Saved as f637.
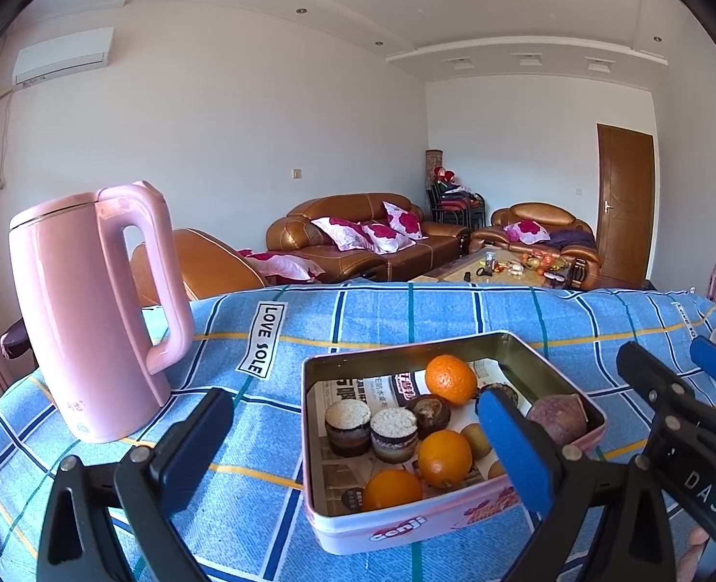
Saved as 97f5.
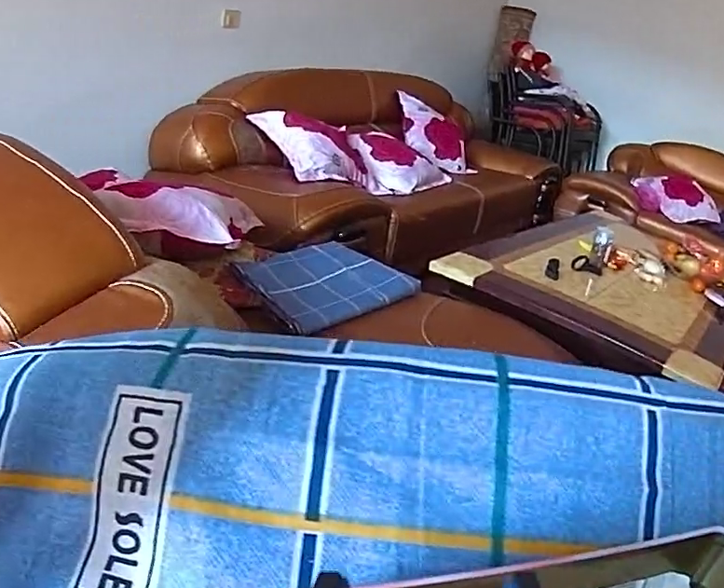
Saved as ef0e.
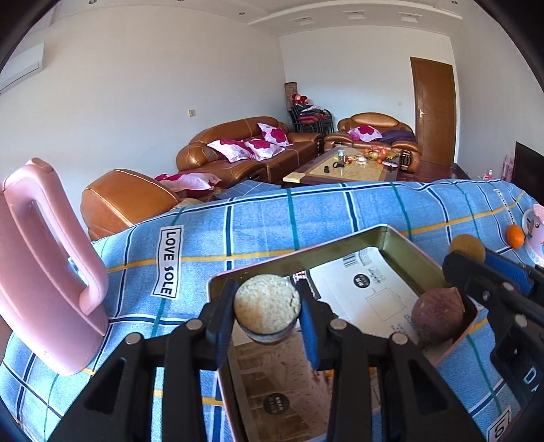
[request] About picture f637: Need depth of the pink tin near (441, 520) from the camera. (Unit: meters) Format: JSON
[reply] {"result_m": 0.12}
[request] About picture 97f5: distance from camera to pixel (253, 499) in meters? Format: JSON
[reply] {"result_m": 0.22}
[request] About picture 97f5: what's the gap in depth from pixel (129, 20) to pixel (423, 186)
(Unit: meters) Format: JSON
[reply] {"result_m": 0.49}
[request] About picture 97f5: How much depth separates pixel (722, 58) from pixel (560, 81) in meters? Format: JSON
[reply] {"result_m": 0.70}
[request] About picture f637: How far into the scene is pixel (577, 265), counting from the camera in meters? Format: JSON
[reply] {"result_m": 2.40}
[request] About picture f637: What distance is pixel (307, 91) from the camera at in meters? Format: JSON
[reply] {"result_m": 2.40}
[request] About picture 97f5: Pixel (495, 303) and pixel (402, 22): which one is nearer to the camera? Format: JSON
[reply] {"result": "pixel (495, 303)"}
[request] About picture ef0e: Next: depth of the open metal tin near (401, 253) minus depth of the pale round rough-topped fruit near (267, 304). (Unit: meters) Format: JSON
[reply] {"result_m": 0.09}
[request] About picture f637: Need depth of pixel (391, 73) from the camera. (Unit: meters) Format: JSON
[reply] {"result_m": 3.20}
